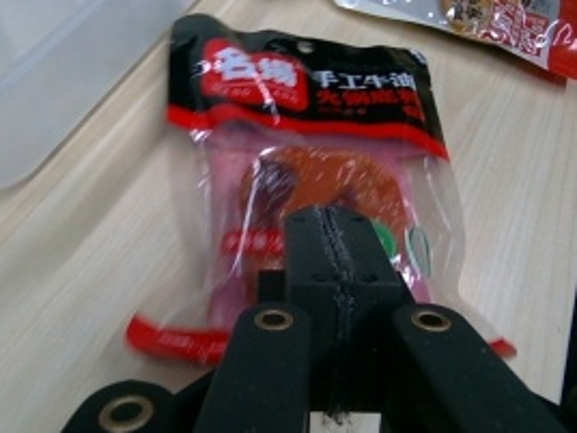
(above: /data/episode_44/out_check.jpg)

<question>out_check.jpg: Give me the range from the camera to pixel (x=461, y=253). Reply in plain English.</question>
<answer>About 7.0in.</answer>
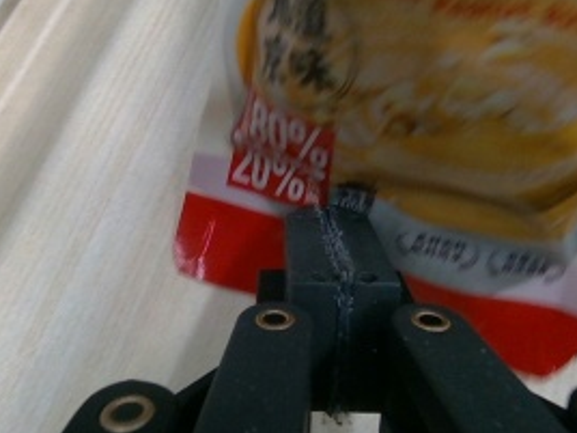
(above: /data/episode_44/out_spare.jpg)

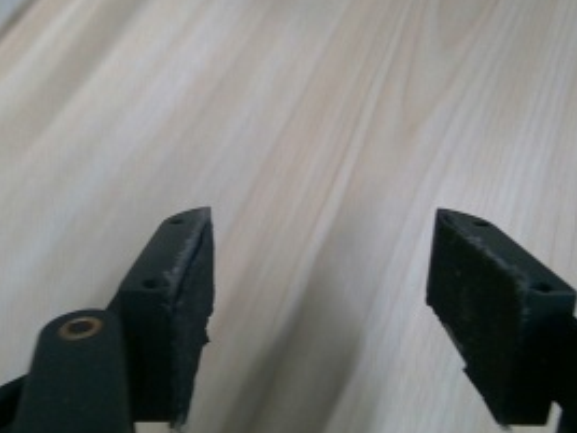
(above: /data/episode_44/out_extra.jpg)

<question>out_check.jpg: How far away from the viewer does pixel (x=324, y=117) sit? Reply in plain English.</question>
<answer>The depth is 7.1in.</answer>
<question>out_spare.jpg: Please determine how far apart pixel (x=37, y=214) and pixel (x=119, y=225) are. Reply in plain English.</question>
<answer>Looks like 0.8in.</answer>
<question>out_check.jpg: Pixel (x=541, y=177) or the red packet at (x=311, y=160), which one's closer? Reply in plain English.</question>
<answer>The red packet at (x=311, y=160) is closest.</answer>
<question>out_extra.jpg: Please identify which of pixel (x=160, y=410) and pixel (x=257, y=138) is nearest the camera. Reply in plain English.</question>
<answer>That's pixel (x=160, y=410).</answer>
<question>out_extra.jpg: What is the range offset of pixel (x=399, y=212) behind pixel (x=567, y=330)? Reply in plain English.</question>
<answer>2.9in behind.</answer>
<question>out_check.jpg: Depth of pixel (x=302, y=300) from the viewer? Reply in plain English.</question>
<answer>3.0in from the camera.</answer>
